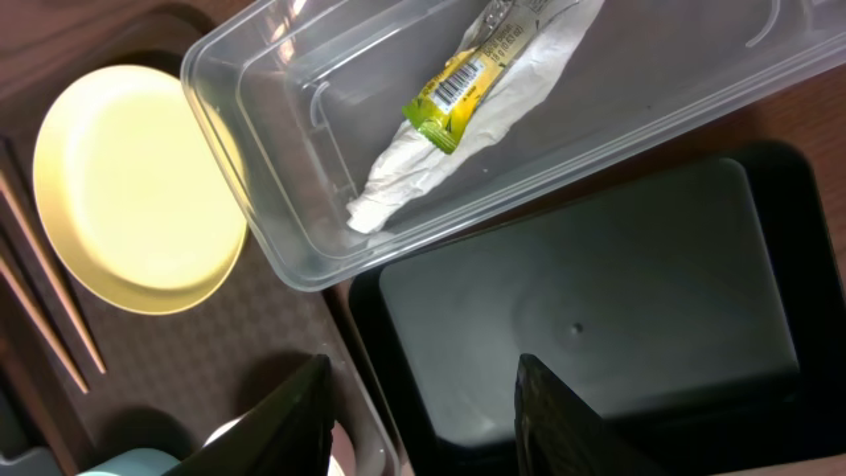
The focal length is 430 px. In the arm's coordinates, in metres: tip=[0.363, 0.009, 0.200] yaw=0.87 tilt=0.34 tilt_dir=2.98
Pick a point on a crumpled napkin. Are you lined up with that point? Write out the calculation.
Crumpled napkin: at (398, 173)
Going straight down, the gripper lands at: (474, 245)
Gap right in the image: about -0.048 m
Gap up in the image: about 0.049 m
Image right, in the arm's axes = (cos(yaw), sin(yaw)) = (cos(0.87), sin(0.87)) = (0.645, 0.764)
Image up, in the arm's axes = (-sin(yaw), cos(yaw)) = (-0.764, 0.645)
Move = gap right * image right + gap up * image up = -0.048 * (0.645, 0.764) + 0.049 * (-0.764, 0.645) = (-0.068, -0.005) m
New position = tip + move = (0.363, 0.009) + (-0.068, -0.005) = (0.295, 0.004) m
Distance to move = sqrt((-0.068)^2 + (-0.005)^2) = 0.068 m
Lined up (within 0.02 m)? 0.068 >= 0.02, so no
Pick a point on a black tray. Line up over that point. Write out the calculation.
Black tray: at (595, 304)
Going straight down, the gripper lands at: (474, 245)
Gap right in the image: about 0.082 m
Gap up in the image: about -0.038 m
Image right, in the arm's axes = (cos(yaw), sin(yaw)) = (cos(0.87), sin(0.87)) = (0.645, 0.764)
Image up, in the arm's axes = (-sin(yaw), cos(yaw)) = (-0.764, 0.645)
Move = gap right * image right + gap up * image up = 0.082 * (0.645, 0.764) + (-0.038) * (-0.764, 0.645) = (0.082, 0.038) m
New position = tip + move = (0.363, 0.009) + (0.082, 0.038) = (0.445, 0.047) m
Distance to move = sqrt(0.082^2 + 0.038^2) = 0.090 m
Lined up already (within 0.02 m)? 0.090 >= 0.02, so no
